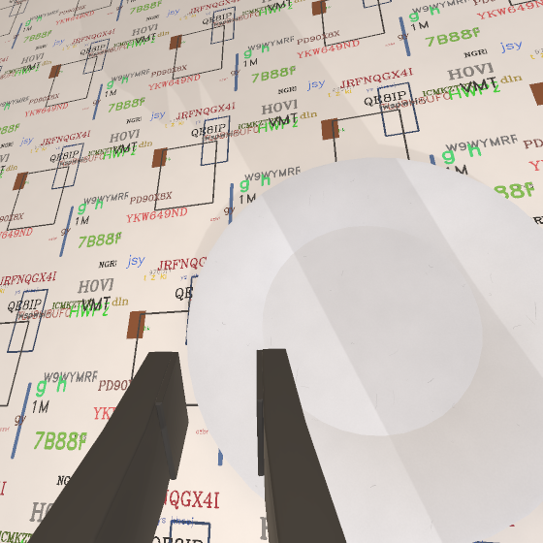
I need to know which of the point at (133, 250) and the plate at (385, 344) is farther from the camera.

the point at (133, 250)

What's the depth to the point at (136, 404)? A rough figure will do.

6 cm

Which is the far one, the point at (117, 129) or the point at (467, 355)?

the point at (117, 129)

What distance is the point at (367, 266) from the camera at? A rough figure will do.

22 cm

camera to the point at (202, 349) distance pls
A rough figure will do.

22 cm

